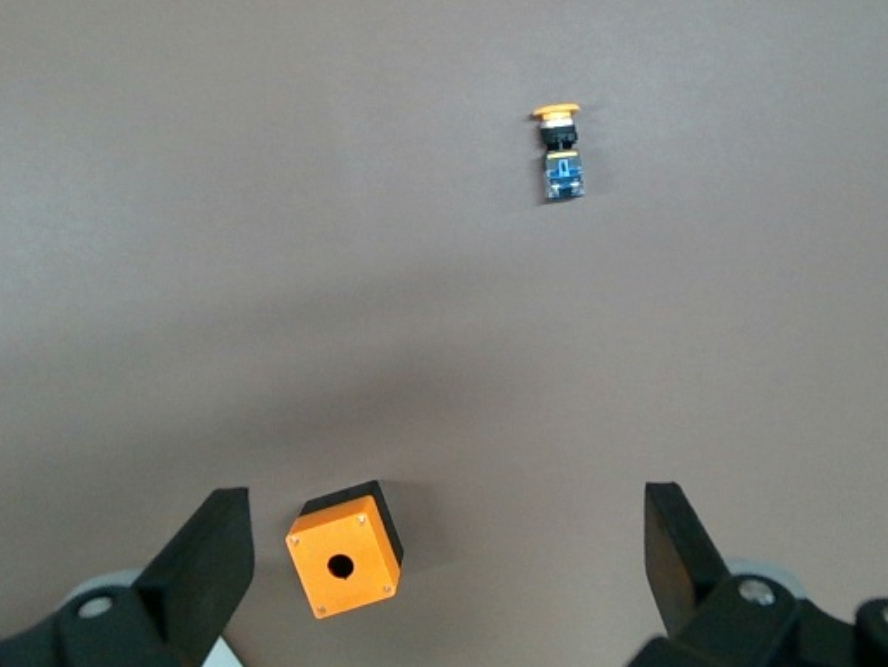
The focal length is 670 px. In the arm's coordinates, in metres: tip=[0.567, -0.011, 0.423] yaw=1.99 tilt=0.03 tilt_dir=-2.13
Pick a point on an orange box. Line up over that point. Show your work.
Orange box: at (343, 541)
Going straight down, the gripper lands at: (484, 279)
Offset right in the picture: about -0.118 m
Offset up in the picture: about -0.209 m
Picture right, in the arm's axes = (cos(yaw), sin(yaw)) = (cos(1.99), sin(1.99)) = (-0.407, 0.913)
Picture up, in the arm's axes = (-sin(yaw), cos(yaw)) = (-0.913, -0.407)
Move = offset right * picture right + offset up * picture up = -0.118 * (-0.407, 0.913) + (-0.209) * (-0.913, -0.407) = (0.239, -0.023) m
Goal = tip + move = (0.567, -0.011) + (0.239, -0.023) = (0.806, -0.034) m
Length of the move = sqrt(0.239^2 + (-0.023)^2) = 0.240 m
Lined up before the move (within 0.02 m)? 0.240 >= 0.02, so no
